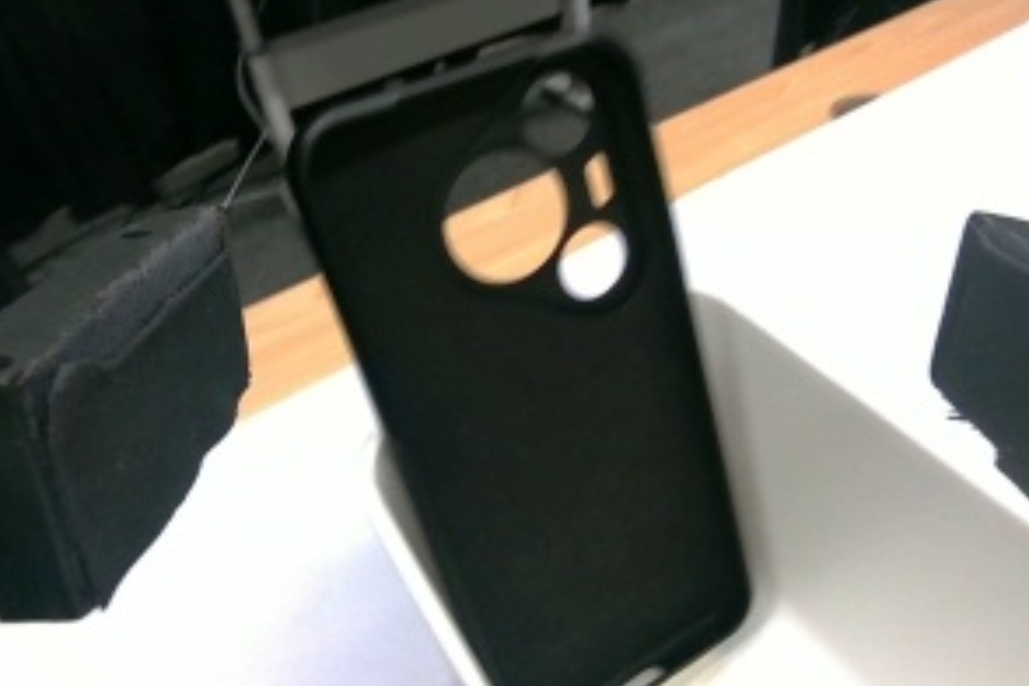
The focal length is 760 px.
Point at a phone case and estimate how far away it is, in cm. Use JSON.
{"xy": [526, 369], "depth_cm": 17.1}
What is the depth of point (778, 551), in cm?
20.4
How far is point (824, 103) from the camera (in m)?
0.498
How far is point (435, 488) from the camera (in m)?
0.167
